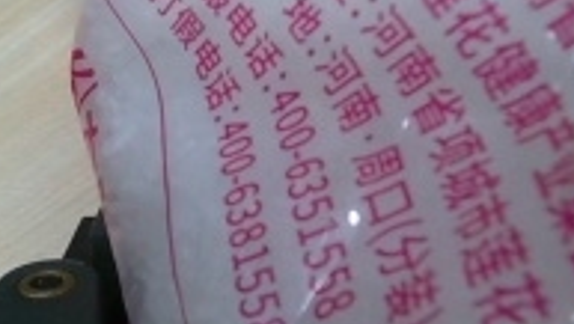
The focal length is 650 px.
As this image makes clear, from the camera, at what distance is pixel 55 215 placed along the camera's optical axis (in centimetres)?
13.4

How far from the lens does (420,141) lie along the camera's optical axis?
63 mm

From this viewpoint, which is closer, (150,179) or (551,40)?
(551,40)

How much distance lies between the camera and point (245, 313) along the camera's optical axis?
0.224 feet

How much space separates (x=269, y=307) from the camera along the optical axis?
67 mm

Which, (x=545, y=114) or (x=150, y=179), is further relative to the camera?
(x=150, y=179)

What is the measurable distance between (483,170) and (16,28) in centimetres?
13.9

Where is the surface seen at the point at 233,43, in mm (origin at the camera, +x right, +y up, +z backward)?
(-7, 15, -80)

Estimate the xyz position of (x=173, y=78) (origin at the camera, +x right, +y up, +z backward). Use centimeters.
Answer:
(-1.5, 1.1, -8.5)

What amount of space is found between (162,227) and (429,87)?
36mm

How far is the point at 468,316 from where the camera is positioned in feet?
0.182

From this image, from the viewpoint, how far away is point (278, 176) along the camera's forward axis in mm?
71

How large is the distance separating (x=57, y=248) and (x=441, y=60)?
0.096 m

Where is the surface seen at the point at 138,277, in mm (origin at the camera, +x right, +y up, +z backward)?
(-19, -15, -80)

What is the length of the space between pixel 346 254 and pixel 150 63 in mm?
41

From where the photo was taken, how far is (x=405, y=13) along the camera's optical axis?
0.215 feet

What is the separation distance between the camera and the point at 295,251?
0.067 meters

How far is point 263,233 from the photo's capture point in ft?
0.230

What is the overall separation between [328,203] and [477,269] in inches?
0.66

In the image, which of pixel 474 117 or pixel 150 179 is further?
pixel 150 179
